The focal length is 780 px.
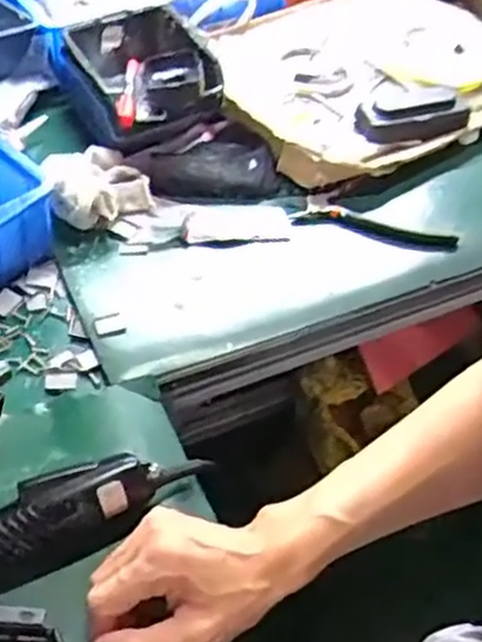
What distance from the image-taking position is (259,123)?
2.397ft

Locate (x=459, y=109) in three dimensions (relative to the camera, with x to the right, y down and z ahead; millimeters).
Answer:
(201, -197, 751)

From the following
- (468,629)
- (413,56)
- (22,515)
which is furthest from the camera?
(413,56)

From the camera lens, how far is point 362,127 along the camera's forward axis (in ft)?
2.462

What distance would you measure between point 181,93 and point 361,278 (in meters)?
0.232

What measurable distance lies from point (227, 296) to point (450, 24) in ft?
1.311

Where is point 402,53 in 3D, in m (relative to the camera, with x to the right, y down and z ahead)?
(0.166, -0.278, 0.830)

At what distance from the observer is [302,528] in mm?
473

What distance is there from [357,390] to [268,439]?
0.522ft

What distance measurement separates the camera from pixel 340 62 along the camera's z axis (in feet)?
2.654

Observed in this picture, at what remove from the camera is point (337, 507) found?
0.481m

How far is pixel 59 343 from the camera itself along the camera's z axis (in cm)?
60.8

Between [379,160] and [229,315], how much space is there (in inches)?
8.28

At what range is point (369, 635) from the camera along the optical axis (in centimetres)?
97.9

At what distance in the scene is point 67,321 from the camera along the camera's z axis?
0.621m

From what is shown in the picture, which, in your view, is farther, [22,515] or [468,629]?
[468,629]

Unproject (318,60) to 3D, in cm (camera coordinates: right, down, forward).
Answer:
(7.7, -26.7, 81.1)

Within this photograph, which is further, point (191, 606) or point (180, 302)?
point (180, 302)

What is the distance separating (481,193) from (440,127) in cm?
7.3

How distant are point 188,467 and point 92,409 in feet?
0.292

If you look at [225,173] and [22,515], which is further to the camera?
[225,173]

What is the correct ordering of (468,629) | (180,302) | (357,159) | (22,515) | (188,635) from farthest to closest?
(357,159)
(180,302)
(468,629)
(22,515)
(188,635)

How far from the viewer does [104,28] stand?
753 mm
